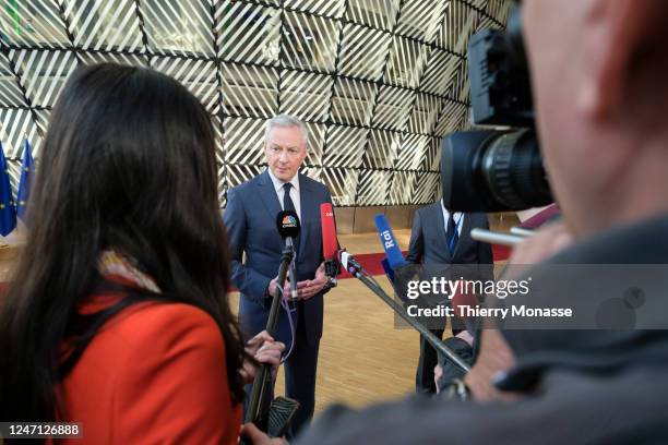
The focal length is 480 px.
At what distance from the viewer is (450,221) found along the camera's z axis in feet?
11.6

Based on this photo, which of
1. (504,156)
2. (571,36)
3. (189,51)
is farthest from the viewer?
(189,51)

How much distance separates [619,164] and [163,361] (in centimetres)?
76

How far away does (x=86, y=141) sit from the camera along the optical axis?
0.93m

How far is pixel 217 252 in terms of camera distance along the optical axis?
108 centimetres

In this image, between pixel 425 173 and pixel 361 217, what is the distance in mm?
4027

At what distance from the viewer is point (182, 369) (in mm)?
846

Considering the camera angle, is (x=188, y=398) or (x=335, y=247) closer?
(x=188, y=398)

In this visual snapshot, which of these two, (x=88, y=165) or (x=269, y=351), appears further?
(x=269, y=351)

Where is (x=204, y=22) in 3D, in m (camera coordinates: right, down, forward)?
(-3.55, -5.50, 13.24)

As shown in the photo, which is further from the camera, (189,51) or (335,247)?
(189,51)

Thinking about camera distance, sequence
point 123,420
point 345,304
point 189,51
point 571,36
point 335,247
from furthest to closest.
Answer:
point 189,51, point 345,304, point 335,247, point 123,420, point 571,36

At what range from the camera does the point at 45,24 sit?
11641mm

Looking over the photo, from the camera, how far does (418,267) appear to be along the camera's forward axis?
367cm

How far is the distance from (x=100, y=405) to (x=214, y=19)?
14.0m

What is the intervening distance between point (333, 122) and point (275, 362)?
1489 cm

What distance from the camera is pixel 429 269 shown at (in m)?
3.52

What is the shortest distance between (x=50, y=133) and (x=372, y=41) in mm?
16076

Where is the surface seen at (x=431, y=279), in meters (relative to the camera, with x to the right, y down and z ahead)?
(0.70, 0.41, 3.45)

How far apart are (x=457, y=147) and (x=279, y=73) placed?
1451 cm

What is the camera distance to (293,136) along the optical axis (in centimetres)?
307

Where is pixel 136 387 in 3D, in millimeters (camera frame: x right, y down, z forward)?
(-335, 281, 819)

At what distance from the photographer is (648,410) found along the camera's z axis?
0.25m
